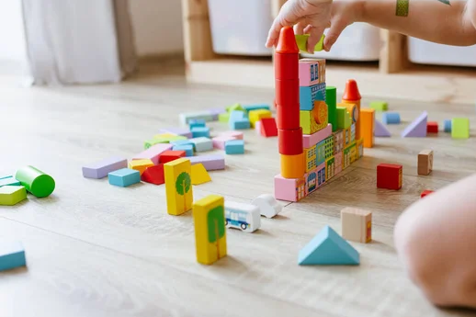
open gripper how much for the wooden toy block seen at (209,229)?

Around 2.8 centimeters, I'd say.

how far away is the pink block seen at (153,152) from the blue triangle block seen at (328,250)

About 37.4 centimeters.

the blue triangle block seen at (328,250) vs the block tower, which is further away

I think the block tower.

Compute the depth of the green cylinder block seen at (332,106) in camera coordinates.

107.6 centimeters.

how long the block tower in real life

17.5 centimeters end to end.

